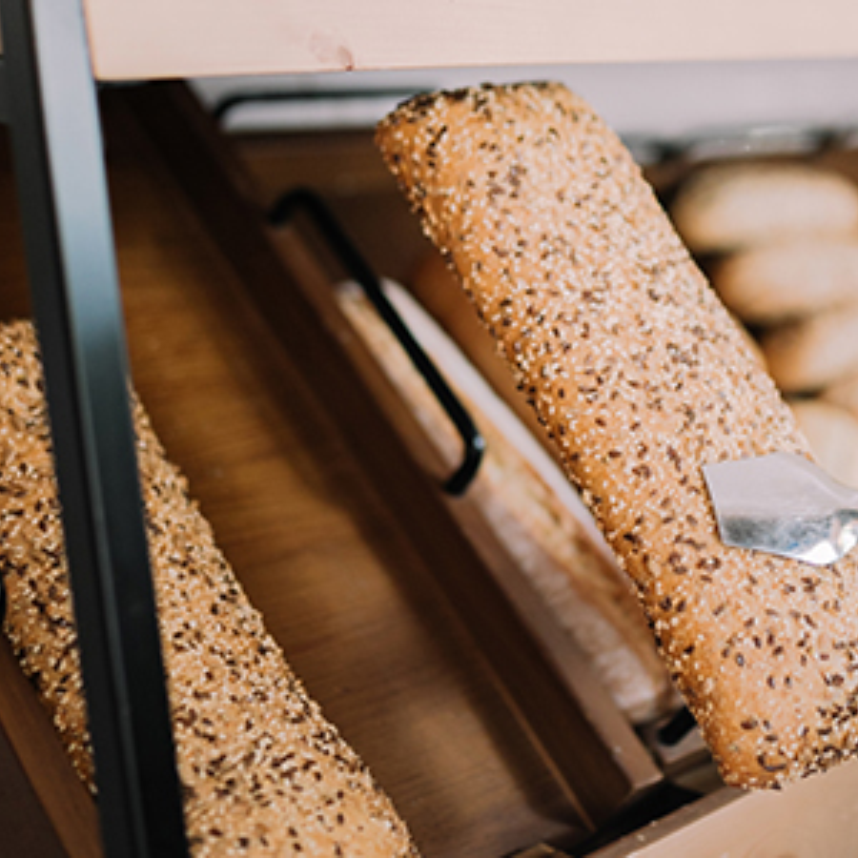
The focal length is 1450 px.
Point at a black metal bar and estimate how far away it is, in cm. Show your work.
Position in the image: (393, 324)
Edge pixels: (298, 190), (479, 467)
Apparent size = √((479 − 298)² + (467 − 190)²) = 331 px
Physical size ≈ 17.1 cm
Distance from the camera = focal length × physical size / apparent size = 1450 × 17.1 / 331 = 74.9 cm
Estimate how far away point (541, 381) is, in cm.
62.0
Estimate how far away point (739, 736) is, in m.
0.585
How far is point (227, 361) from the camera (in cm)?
77.1
